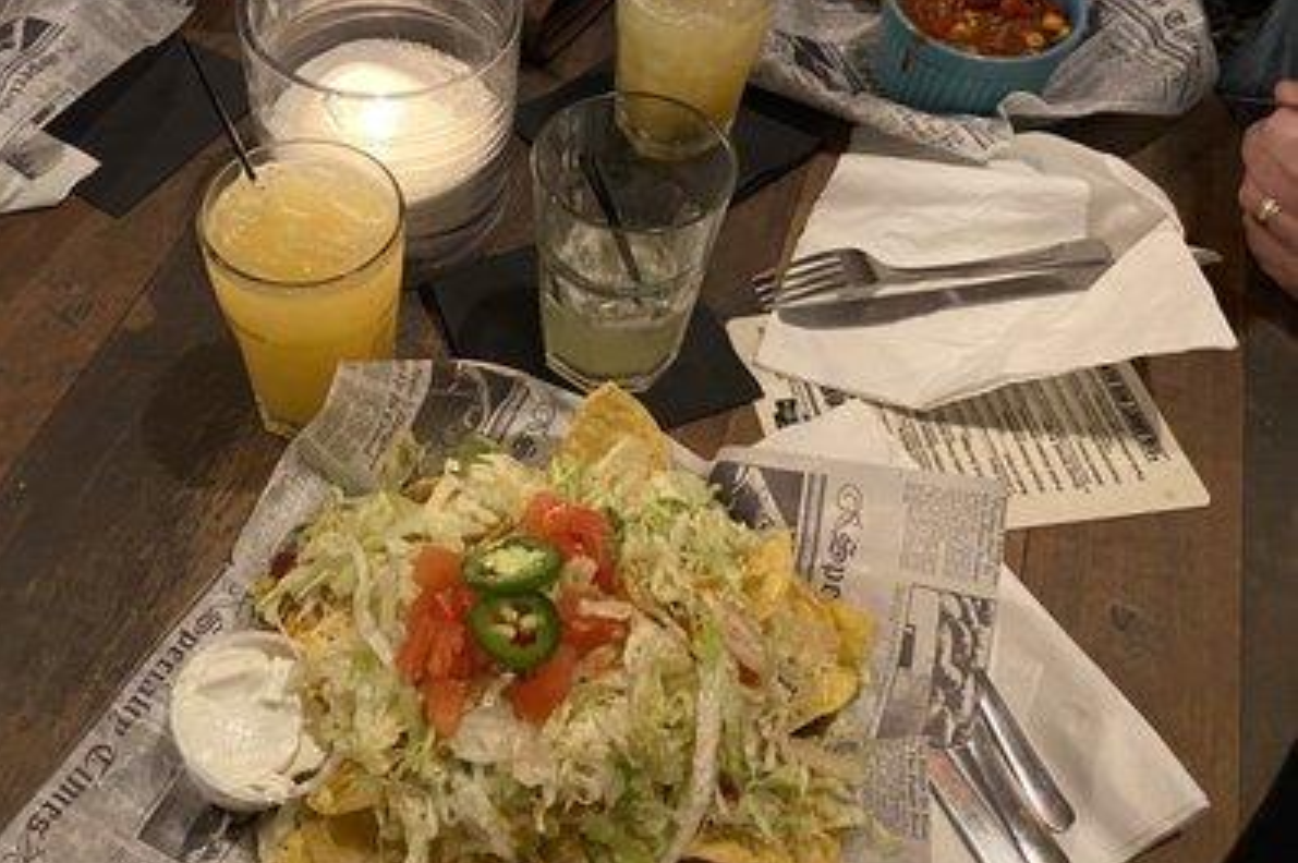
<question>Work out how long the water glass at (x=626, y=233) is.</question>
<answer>My estimate is 13cm.</answer>
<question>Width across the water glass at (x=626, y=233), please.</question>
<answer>8cm wide.</answer>
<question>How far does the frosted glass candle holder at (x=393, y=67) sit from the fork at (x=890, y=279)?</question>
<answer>Straight line: 26cm.</answer>
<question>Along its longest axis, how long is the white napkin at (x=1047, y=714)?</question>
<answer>Best guess, 21cm.</answer>
